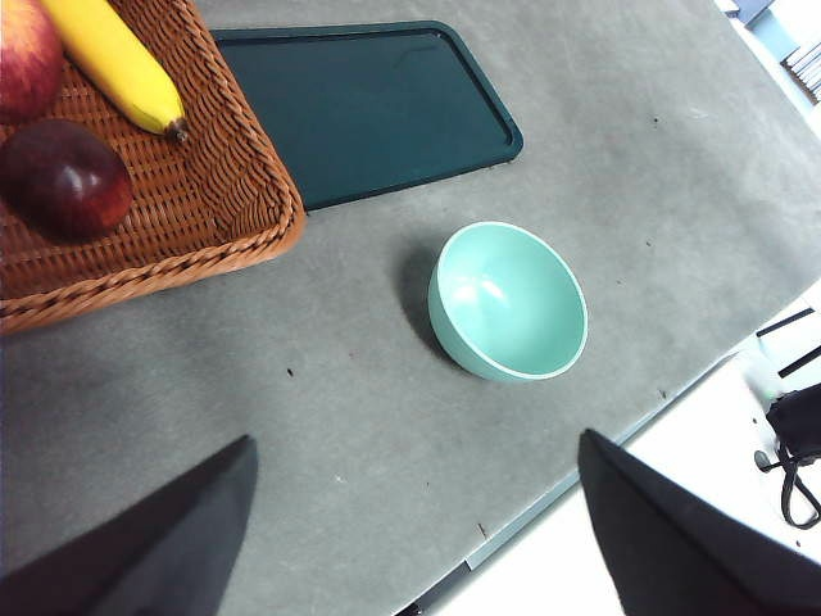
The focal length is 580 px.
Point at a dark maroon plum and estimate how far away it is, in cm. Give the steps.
Position in the image: (64, 180)
Edges: (27, 225), (98, 138)
Size in the image = √((98 - 27)² + (225 - 138)²) = 112 px
True size ≈ 5.8 cm
Depth = focal length × true size / size in the image = 580 × 5.8 / 112 = 30.0 cm
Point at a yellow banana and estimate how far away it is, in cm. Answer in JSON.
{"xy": [116, 58], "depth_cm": 34.9}
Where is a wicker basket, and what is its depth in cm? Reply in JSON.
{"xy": [205, 193], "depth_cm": 37.7}
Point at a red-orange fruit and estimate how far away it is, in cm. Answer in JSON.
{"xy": [26, 58], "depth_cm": 30.5}
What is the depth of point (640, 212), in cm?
60.1
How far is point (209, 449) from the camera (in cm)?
32.6
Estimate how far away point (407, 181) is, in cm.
46.9
